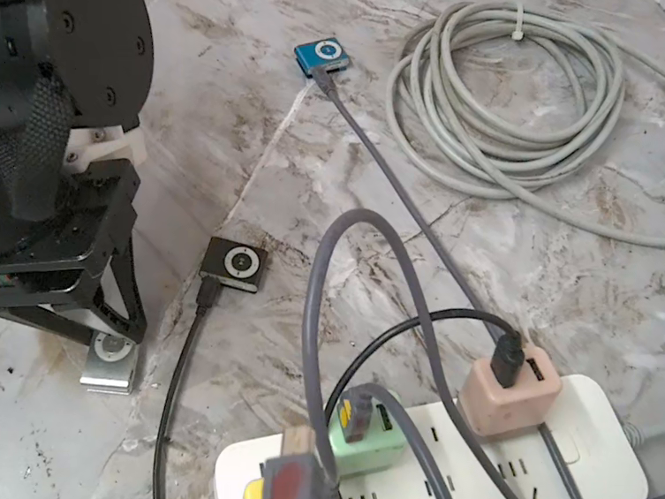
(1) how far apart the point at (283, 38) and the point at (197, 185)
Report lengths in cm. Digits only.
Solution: 17.7
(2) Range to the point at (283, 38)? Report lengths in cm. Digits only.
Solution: 54.0
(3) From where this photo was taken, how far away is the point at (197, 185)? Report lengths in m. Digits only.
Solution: 0.436
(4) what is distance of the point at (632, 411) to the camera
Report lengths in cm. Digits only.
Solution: 38.3
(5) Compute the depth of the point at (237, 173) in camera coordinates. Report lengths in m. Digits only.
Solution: 0.448
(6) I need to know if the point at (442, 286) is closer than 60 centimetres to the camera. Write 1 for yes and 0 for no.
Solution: 1
